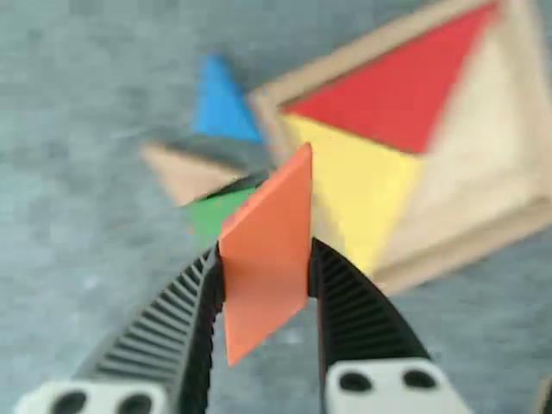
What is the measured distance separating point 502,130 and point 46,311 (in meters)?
0.239

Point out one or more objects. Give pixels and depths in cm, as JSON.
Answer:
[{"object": "green square", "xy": [212, 216], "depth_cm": 18.2}, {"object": "light blue triangle", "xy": [221, 105], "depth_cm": 17.0}, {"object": "red triangle", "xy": [404, 90], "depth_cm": 16.6}, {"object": "yellow triangle", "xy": [362, 186], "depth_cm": 17.6}, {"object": "table", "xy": [69, 129], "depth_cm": 17.7}, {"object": "square wooden tray", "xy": [467, 247], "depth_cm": 18.6}]

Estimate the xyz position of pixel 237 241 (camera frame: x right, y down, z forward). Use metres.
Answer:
(-0.009, 0.011, 0.118)

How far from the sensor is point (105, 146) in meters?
0.179

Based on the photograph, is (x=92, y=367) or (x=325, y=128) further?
(x=325, y=128)

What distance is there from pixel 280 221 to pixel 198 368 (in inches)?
1.83

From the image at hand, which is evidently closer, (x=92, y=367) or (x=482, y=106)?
(x=92, y=367)

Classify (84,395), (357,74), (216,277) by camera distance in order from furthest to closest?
(357,74)
(216,277)
(84,395)

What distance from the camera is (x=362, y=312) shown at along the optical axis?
0.096m

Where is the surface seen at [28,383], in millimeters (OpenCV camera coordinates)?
(-138, 104, 226)

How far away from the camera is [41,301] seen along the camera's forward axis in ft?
0.660

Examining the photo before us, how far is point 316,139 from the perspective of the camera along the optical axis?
171 mm

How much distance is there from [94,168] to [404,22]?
150 mm

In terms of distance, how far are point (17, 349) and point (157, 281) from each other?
0.307 feet

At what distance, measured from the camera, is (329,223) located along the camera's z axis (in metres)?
0.185

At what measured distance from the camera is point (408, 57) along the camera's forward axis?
16.3 cm

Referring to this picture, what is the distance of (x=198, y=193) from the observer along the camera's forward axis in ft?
0.602

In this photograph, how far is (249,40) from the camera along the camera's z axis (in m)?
0.170
